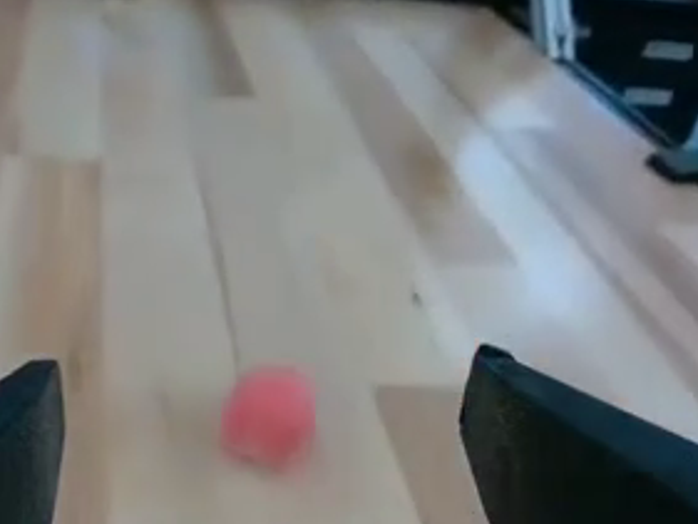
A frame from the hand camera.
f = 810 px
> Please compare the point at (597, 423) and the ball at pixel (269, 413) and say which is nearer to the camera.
the point at (597, 423)
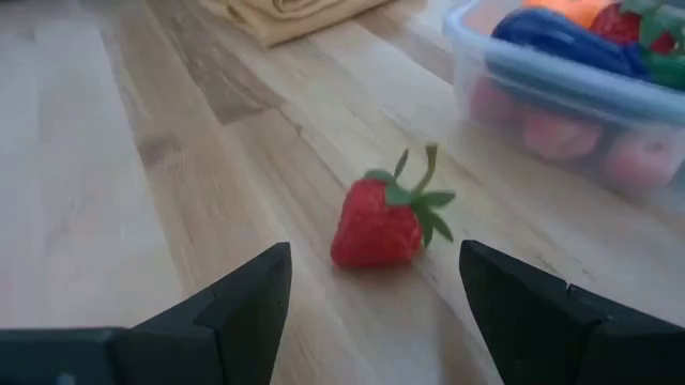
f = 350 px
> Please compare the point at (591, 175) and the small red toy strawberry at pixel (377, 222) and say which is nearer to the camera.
the small red toy strawberry at pixel (377, 222)
